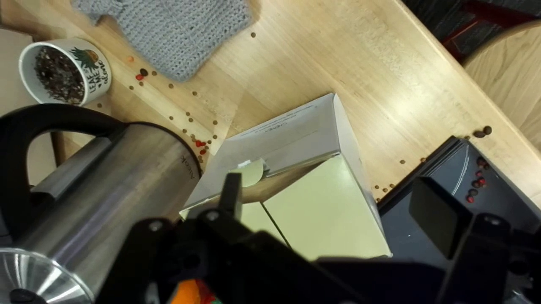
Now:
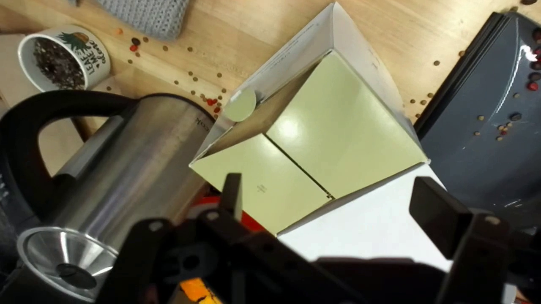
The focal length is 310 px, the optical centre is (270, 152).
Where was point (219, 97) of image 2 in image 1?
[209, 141]
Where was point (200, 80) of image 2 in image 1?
[195, 122]
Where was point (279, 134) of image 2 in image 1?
[274, 205]
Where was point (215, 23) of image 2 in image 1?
[226, 79]
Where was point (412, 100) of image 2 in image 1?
[377, 186]
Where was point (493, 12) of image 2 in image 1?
[452, 136]
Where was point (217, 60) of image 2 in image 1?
[217, 109]
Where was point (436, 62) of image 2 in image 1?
[402, 161]
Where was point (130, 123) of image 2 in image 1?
[116, 148]
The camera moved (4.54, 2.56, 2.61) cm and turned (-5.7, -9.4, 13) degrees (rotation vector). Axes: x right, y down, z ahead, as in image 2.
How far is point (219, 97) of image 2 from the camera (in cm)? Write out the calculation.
Match in image 1: (209, 141)
Lens distortion: small
Without the rotation = (209, 141) rotated by (5.7, 9.4, -13) degrees = (256, 119)
Parallax in x = 256 - 219 = 37 px
Pixels from centre = 256 - 270 = -14 px
Depth = (focal length * move right - pixels from centre * move ahead) / parallax = (310 * 4.54 - (-14) * 2.61) / 37 = (1407.4 - (-36.54)) / 37 = 1443.94 / 37 = 39.0 cm
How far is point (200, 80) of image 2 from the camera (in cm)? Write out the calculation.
Match in image 1: (195, 122)
Lens distortion: small
Without the rotation = (195, 122) rotated by (5.7, 9.4, -13) degrees = (238, 104)
Parallax in x = 238 - 200 = 38 px
Pixels from centre = 238 - 270 = -32 px
Depth = (focal length * move right - pixels from centre * move ahead) / parallax = (310 * 4.54 - (-32) * 2.61) / 38 = (1407.4 - (-83.52)) / 38 = 1490.92 / 38 = 39.2 cm
